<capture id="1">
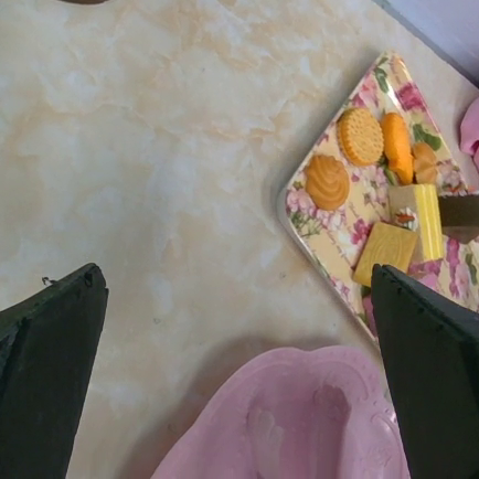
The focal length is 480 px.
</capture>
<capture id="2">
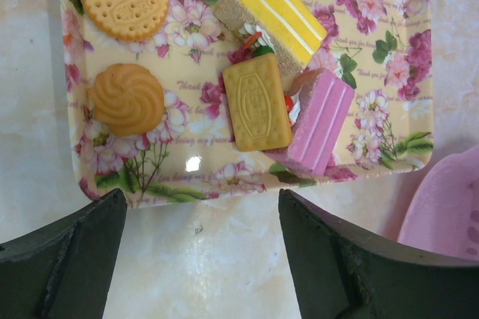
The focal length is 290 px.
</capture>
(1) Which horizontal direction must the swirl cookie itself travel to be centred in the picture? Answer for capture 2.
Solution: Right.
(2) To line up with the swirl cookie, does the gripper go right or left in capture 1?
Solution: Right.
